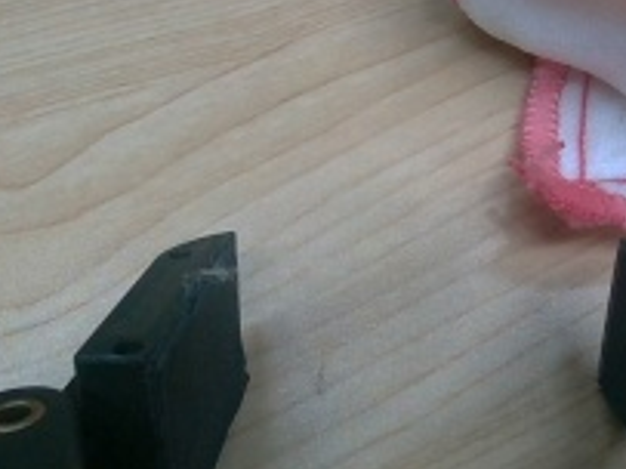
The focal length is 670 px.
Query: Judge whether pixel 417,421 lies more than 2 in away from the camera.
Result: yes
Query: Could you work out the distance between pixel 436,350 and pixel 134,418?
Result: approx 56 mm
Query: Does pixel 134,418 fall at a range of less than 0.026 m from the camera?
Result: no
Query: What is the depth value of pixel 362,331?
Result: Looks like 109 mm.
